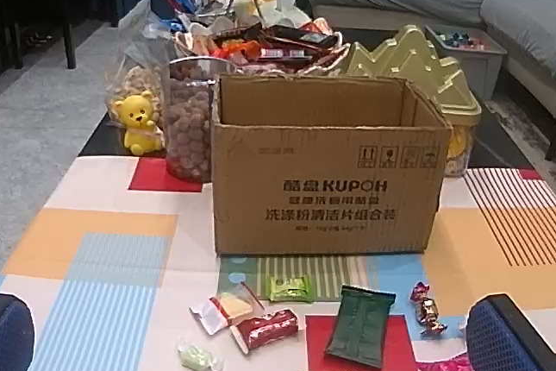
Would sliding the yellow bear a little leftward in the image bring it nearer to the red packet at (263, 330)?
No
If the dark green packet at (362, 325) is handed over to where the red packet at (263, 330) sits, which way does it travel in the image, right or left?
Left
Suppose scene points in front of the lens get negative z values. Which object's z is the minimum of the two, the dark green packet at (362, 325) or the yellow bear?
The yellow bear
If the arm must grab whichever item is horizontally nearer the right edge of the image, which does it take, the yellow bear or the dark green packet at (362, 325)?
The dark green packet
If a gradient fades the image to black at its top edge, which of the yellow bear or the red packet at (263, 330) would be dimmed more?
The yellow bear
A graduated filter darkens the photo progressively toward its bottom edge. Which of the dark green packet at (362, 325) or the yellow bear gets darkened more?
The dark green packet
